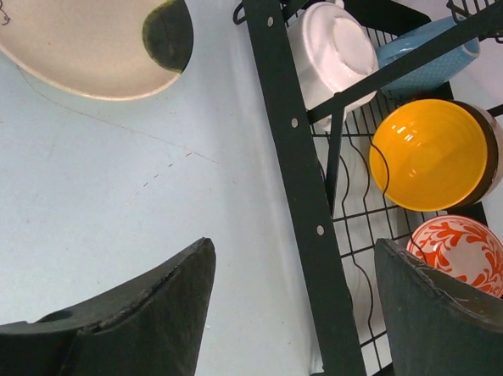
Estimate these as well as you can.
Q1. Should someone who says the blue mug appears right of the gripper in the wrist camera view be corrected?
A1. no

Q2. From the camera's view, which way, right or left, would the gripper need to slide to meet the blue mug?
A2. right

